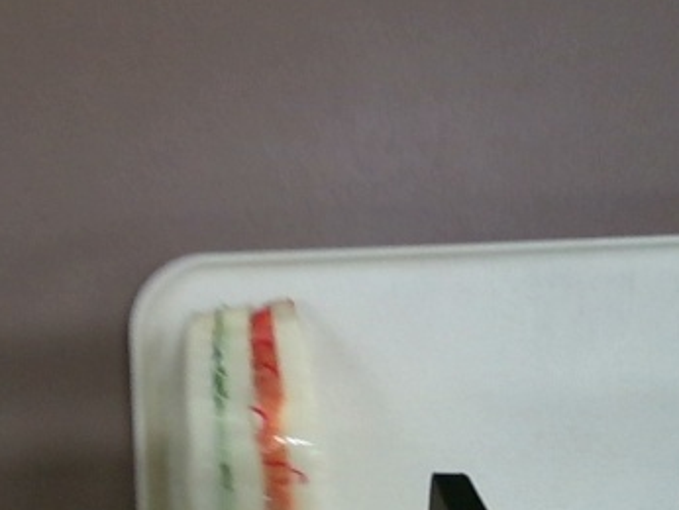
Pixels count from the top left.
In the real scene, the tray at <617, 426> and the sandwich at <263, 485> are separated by 0.176 m, point to point.
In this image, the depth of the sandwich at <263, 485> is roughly 0.285 m.
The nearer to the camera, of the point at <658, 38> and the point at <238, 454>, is the point at <238, 454>.
